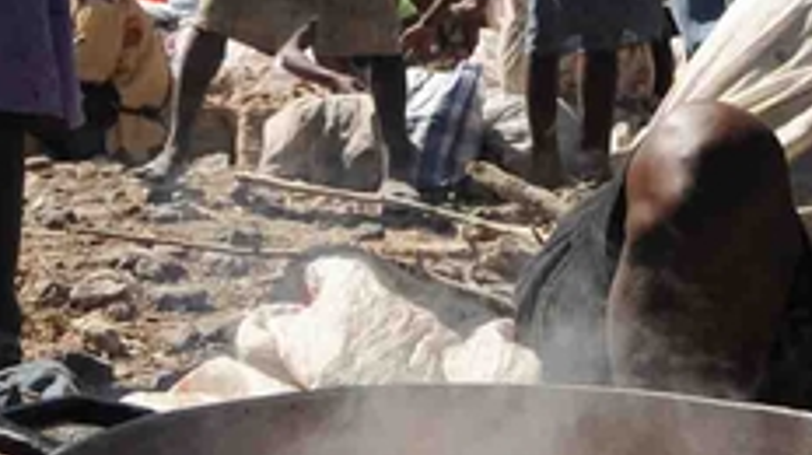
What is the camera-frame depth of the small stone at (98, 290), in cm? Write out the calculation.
Edge pixels: (68, 292), (136, 285)
Physical span across the view ≈ 14.6 cm
Span in pixels = √((136 - 68)² + (292 - 285)²) = 68 px
Focal length ≈ 2010 px
Depth = focal length × physical span / span in pixels = 2010 × 14.6 / 68 = 431.6 cm
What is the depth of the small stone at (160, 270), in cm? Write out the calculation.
Edge pixels: (132, 269), (187, 271)
Physical span across the view ≈ 13.0 cm
Span in pixels = √((187 - 132)² + (271 - 269)²) = 55 px
Depth = focal length × physical span / span in pixels = 2010 × 13.0 / 55 = 475.1 cm
